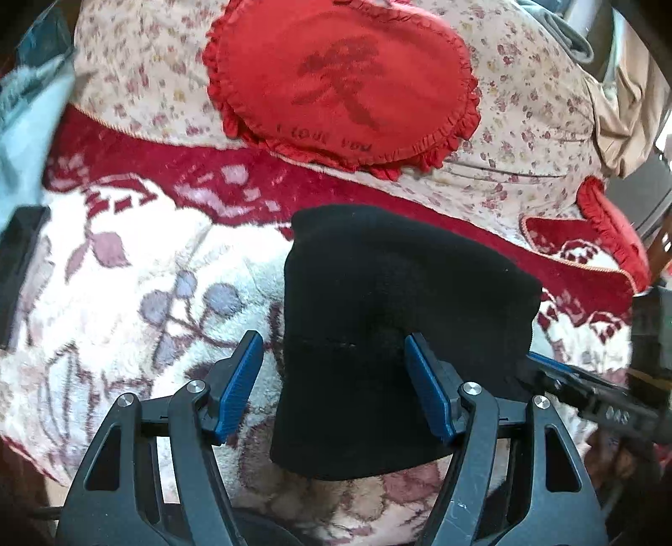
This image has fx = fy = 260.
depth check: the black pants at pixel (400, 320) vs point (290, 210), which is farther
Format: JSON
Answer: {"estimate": "point (290, 210)"}
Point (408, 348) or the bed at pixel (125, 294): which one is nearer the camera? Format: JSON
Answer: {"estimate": "point (408, 348)"}
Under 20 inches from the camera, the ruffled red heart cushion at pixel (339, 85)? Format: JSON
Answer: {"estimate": true}
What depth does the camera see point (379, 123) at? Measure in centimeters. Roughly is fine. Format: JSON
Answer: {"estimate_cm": 31}
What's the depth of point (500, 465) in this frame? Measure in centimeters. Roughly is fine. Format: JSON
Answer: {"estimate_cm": 15}
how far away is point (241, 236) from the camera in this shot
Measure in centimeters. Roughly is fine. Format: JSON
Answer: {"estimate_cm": 19}
